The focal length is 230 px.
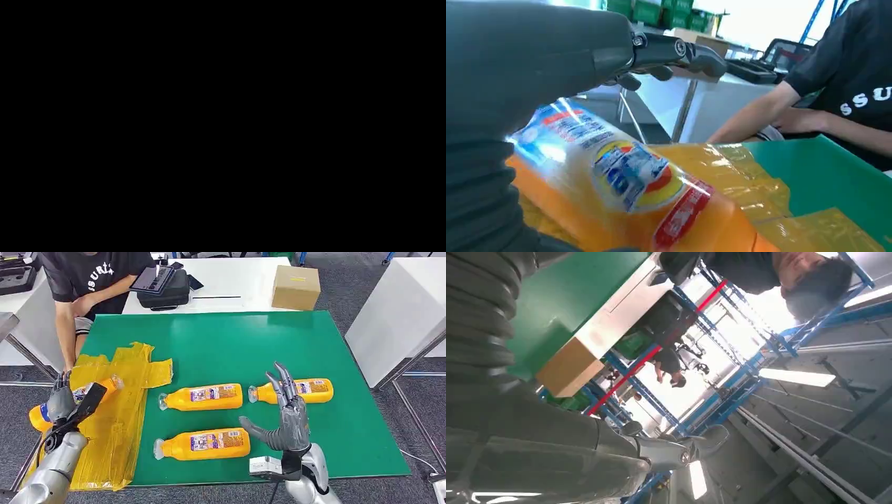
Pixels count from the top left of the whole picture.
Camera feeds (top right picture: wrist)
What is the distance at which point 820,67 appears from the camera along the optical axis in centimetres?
57.1

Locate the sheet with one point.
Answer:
[740, 163]

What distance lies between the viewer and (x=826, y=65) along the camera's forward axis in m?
0.567
